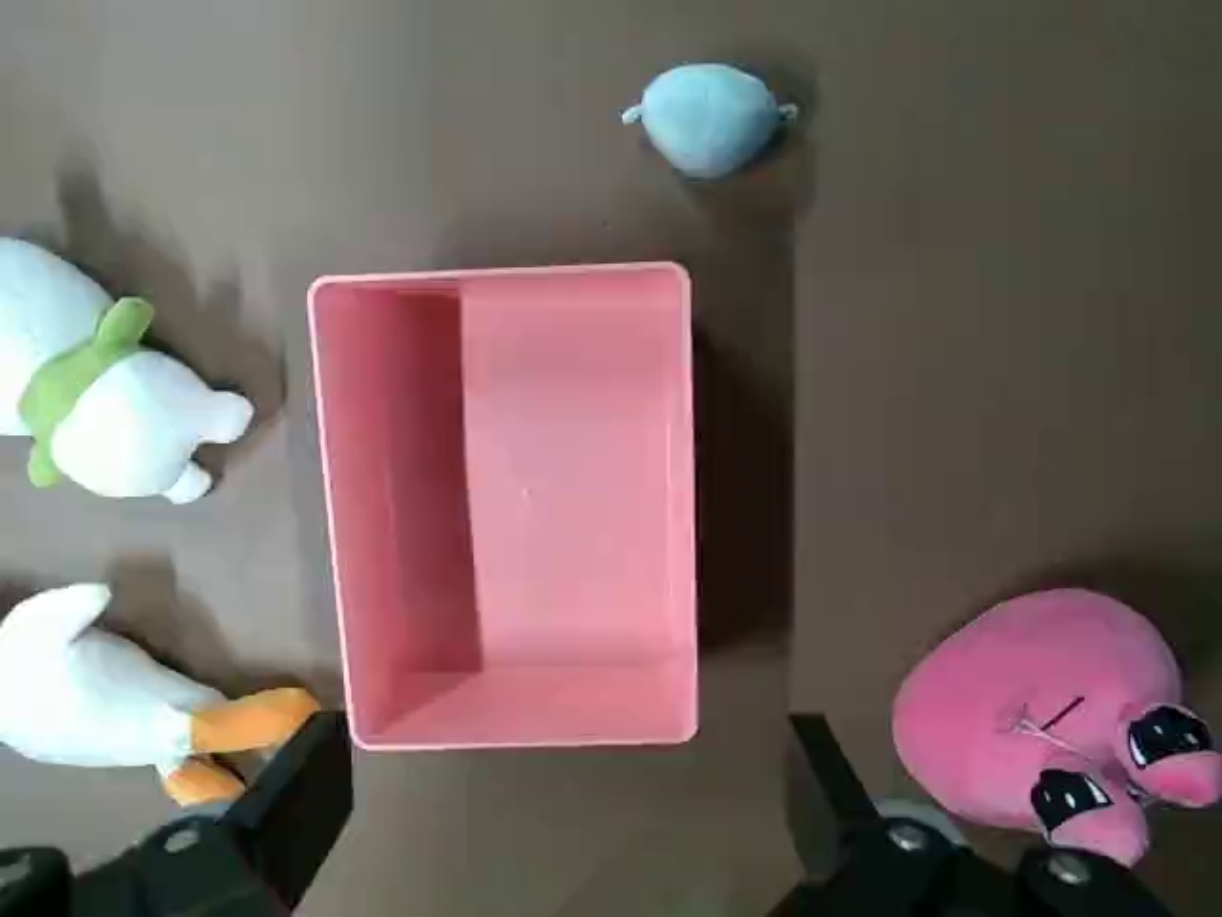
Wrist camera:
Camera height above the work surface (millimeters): 570
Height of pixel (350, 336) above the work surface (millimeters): 64
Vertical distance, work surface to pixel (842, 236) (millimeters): 0
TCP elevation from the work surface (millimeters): 425
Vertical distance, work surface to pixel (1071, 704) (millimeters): 131
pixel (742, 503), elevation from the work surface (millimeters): 0
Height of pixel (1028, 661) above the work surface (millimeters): 102
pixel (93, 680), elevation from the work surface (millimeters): 59
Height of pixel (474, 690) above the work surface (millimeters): 31
